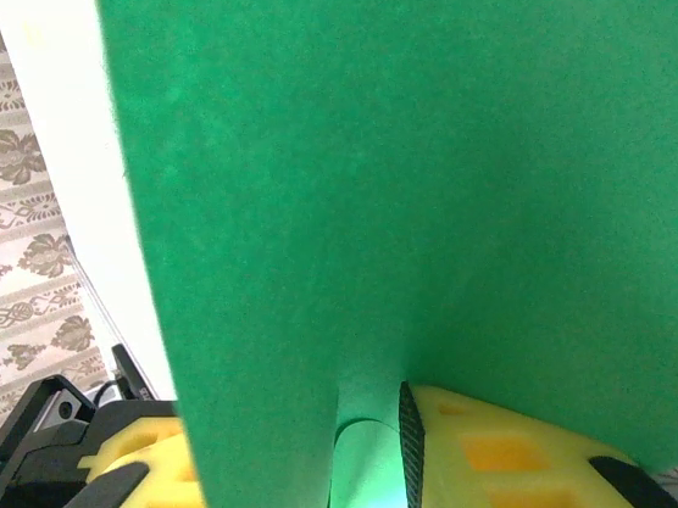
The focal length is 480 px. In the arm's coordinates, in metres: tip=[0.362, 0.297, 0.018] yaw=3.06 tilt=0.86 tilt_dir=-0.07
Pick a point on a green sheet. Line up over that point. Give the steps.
Green sheet: pixel (444, 158)
Where the gripper would land: (368, 406)
Error right in the picture ≈ 0.011 m
Error up in the picture ≈ 0.052 m
Picture right, in the arm's axes = (cos(yaw), sin(yaw)) = (cos(3.06), sin(3.06)) = (-0.997, 0.082)
Picture up, in the arm's axes = (-sin(yaw), cos(yaw)) = (-0.082, -0.997)
Move = error right × picture right + error up × picture up = 0.011 × (-0.997, 0.082) + 0.052 × (-0.082, -0.997) = (-0.015, -0.051) m
Target = tip + move = (0.362, 0.297) + (-0.015, -0.051) = (0.347, 0.246) m
Length of the move = √((-0.015)² + (-0.051)²) = 0.053 m
Lined up already (within 0.02 m)? 0.053 ≥ 0.02, so no
